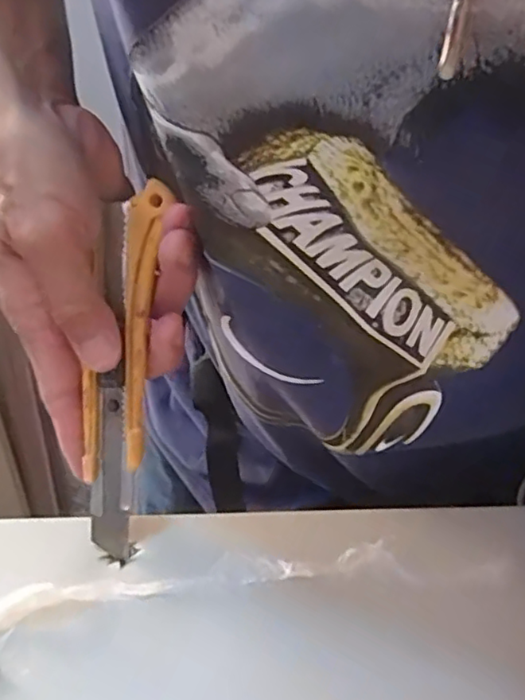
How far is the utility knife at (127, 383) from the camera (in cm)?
27.0
